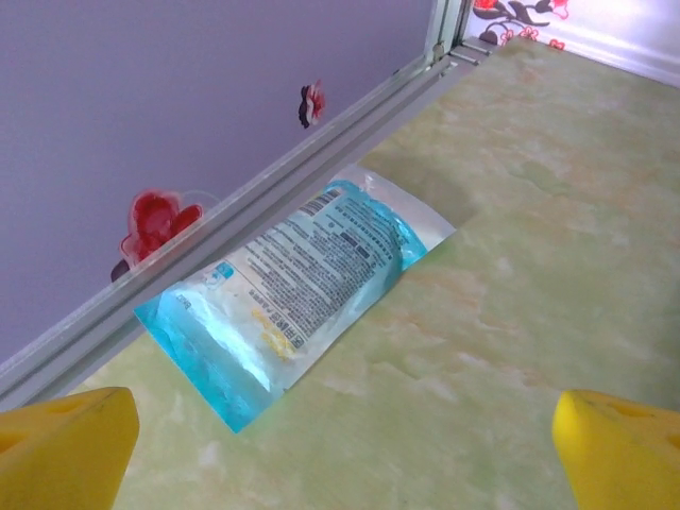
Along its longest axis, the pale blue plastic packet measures 14.9 cm.
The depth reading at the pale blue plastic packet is 22.6 cm.
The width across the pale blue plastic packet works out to 7.7 cm.
